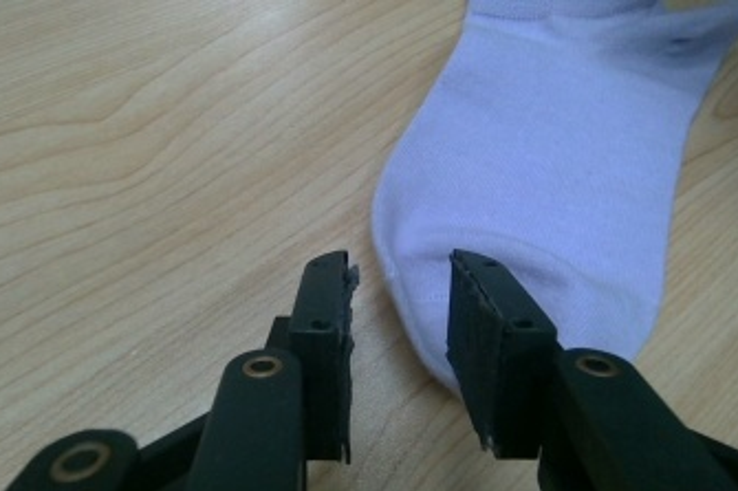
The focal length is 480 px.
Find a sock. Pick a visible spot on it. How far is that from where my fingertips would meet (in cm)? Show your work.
Where the fingertips would meet: at (391, 296), depth ≈ 11.4 cm
Sock: at (529, 175), depth ≈ 14.6 cm
Forward = object depth - fingertip depth = 14.6 - 11.4 = 3.2 cm
Right of the fingertips ≈ 4.5 cm
Down from the fingertips ≈ -3.5 cm
Straight-line distance = sqrt(forward^2 + right^2 + down^2) = sqrt(3.2^2 + 4.5^2 + (-3.5)^2) = 6.5 cm
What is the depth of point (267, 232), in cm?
13.2
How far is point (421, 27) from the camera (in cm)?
17.7
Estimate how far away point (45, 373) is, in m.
0.111
